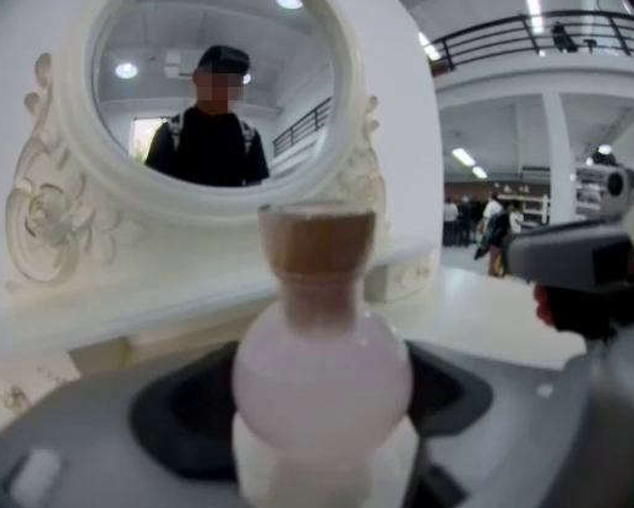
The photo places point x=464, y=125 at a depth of 226.8 cm.
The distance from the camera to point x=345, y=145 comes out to 30.6 cm.
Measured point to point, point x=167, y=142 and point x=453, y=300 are 90.3 cm apart.
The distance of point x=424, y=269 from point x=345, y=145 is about 27.4 cm.
